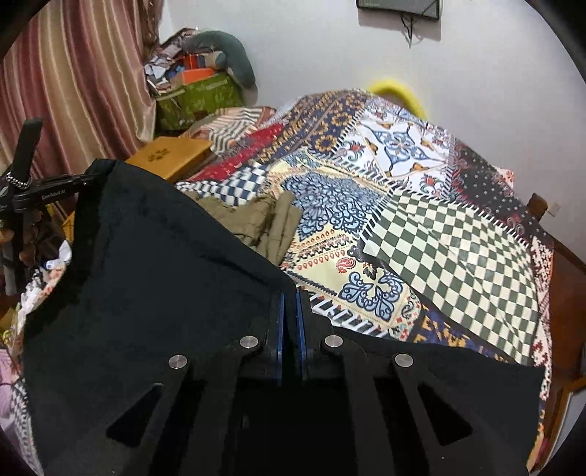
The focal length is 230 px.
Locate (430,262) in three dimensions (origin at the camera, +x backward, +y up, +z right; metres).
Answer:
(-0.195, -0.019, 0.146)

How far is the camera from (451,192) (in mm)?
280

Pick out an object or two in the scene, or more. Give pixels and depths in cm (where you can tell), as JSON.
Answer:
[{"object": "patchwork quilt", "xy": [421, 227], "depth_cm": 22.4}, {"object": "striped curtain", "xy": [73, 84]}, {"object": "pants", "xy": [164, 275], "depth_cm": 15.0}, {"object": "dark screen", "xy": [397, 9]}]

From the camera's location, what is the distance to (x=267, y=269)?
5.60 inches

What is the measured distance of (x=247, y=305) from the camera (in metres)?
0.14

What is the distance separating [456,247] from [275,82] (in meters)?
1.46

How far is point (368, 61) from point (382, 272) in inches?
48.19

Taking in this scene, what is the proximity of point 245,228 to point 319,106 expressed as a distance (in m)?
0.38

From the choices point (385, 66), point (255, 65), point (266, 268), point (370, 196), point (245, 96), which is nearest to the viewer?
point (266, 268)

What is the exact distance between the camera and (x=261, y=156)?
368mm

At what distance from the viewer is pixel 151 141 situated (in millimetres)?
1269

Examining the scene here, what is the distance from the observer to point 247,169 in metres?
0.37

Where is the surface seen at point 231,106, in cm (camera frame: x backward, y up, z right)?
(-133.3, 94.7, -38.1)

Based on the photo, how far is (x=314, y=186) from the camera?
0.26 meters

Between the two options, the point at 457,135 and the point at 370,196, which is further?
the point at 457,135

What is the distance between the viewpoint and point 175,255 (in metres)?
0.16

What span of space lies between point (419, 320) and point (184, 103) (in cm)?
152.0

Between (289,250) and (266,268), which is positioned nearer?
(266,268)
